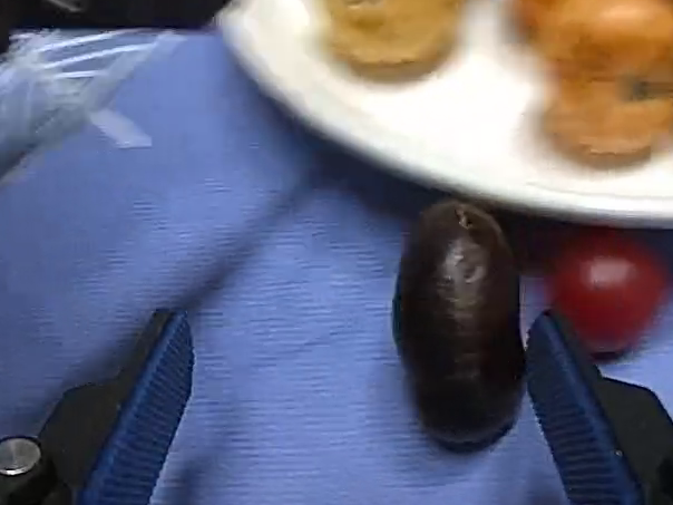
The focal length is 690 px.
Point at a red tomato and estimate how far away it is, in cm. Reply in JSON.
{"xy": [610, 287], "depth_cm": 12.8}
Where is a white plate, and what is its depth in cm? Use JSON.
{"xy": [461, 130], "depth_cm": 17.9}
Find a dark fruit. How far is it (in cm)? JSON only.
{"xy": [455, 317], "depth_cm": 11.5}
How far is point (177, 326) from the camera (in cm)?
11.2
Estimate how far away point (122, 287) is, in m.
0.175
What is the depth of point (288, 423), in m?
0.144
